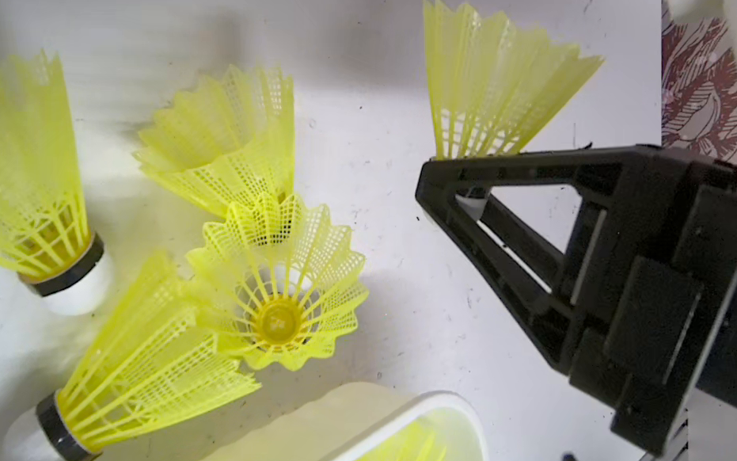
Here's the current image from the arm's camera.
Question: How far is the spot at column 571, row 363 to the spot at column 634, row 322 in cm? Leave out the unit.
Answer: 2.6

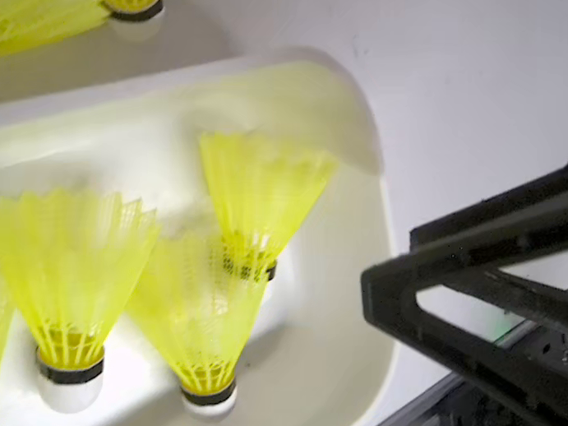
Question: How far is the spot at column 76, row 370 to the spot at column 547, row 103 in cm? Leave out the unit.
Answer: 49.2

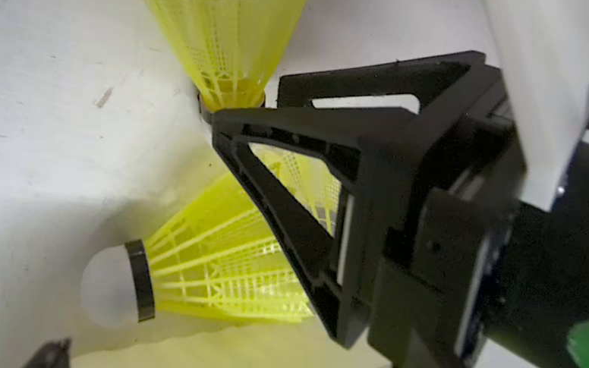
Question: How far is the spot at column 394, row 221 to the spot at column 90, row 158 in cm? Leave out the unit.
Answer: 11.0

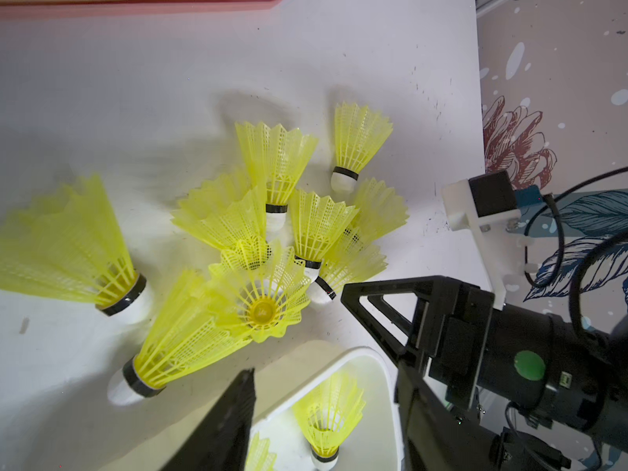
Question: How far is the spot at column 367, row 369 to the spot at column 130, row 292 in cm? Leave out the unit.
Answer: 18.7

